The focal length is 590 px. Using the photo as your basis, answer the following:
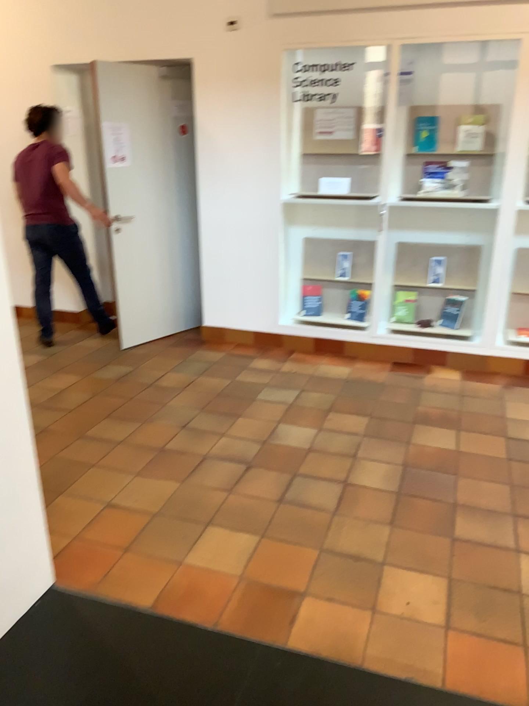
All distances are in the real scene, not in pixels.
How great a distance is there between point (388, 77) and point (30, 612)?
360 cm

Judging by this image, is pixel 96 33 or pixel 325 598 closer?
pixel 325 598

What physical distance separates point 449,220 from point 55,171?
9.69ft

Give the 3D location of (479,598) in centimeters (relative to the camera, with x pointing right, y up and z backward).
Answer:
(77, -91, -210)

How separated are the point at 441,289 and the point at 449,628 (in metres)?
2.95

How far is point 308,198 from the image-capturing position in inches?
173

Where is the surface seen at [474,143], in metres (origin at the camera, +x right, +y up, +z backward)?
(1.46, 1.40, -4.06)

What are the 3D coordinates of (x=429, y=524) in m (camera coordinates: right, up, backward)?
(0.71, -0.77, -2.51)

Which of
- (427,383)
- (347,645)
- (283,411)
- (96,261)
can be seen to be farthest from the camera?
(96,261)

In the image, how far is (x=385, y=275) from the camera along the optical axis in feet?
14.2

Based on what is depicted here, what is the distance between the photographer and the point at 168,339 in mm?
4734

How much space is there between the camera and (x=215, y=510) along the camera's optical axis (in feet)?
8.50

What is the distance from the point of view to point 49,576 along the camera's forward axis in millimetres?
2152

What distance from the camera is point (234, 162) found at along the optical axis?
435 centimetres

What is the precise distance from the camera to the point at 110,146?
13.7ft

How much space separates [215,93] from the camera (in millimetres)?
4227

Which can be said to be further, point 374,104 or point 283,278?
point 283,278

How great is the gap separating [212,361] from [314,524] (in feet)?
6.48

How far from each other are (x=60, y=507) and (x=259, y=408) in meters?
1.35

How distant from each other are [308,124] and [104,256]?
6.31ft

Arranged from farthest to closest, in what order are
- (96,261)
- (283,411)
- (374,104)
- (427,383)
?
(96,261) > (374,104) > (427,383) > (283,411)

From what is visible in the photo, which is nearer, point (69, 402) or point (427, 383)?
point (69, 402)

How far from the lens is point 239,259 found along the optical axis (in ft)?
15.0
